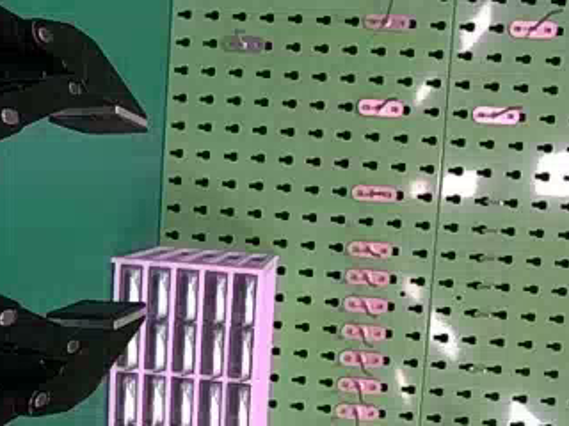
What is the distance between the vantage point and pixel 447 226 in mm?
691

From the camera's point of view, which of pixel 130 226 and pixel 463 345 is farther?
pixel 463 345

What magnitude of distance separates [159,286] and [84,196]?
0.158m

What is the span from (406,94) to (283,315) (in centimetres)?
44.7

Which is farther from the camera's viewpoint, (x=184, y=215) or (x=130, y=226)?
(x=184, y=215)

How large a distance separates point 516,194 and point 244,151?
0.482m

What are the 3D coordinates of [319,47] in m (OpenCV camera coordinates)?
(0.063, -0.296, 0.680)

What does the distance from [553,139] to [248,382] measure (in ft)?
2.098

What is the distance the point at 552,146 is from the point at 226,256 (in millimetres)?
607

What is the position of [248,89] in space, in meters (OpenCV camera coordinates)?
(-0.063, -0.219, 0.687)

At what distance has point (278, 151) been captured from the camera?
0.684 meters

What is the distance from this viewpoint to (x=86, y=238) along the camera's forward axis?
514mm

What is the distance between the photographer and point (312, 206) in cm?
68.1

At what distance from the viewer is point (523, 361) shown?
0.649m

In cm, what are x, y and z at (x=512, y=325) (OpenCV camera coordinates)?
(40.4, 20.0, 64.9)

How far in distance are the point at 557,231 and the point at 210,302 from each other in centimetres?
59.3

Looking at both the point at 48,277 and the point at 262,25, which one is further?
the point at 262,25

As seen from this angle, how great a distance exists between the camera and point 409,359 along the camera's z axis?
67.0 cm

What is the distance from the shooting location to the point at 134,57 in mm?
599

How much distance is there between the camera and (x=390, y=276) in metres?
0.698

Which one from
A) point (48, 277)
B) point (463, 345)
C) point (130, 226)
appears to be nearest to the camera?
point (48, 277)

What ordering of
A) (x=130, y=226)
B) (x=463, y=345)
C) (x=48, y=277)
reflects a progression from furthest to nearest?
(x=463, y=345) > (x=130, y=226) > (x=48, y=277)

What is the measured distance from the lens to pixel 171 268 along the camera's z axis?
1.837ft
